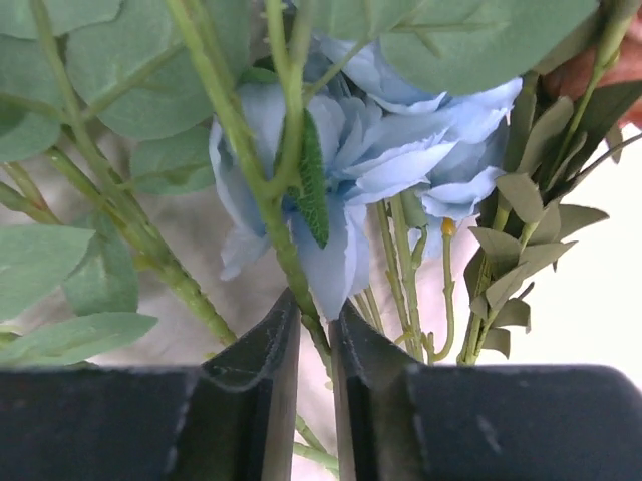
Question: What is the distance between the surface at [315, 255] and the surface at [317, 117], measured point to point? Measure in cm. Digits only.
Answer: 3.7

Question: Work out how far the surface at [380, 218] is from the surface at [288, 384]. Measure in cm. Digits only.
Answer: 7.4

Question: Please tell me the depth of the surface at [380, 218] as seen from the camera. Measure in cm. Digits only.
Answer: 14.5

Question: How far apart, point to point, are the surface at [196, 193] and the surface at [534, 30]? Measure in cm. Digits only.
Answer: 9.8

Question: Please report the distance between the lens and the surface at [315, 255]. Measure in cm. Digits only.
Answer: 10.9

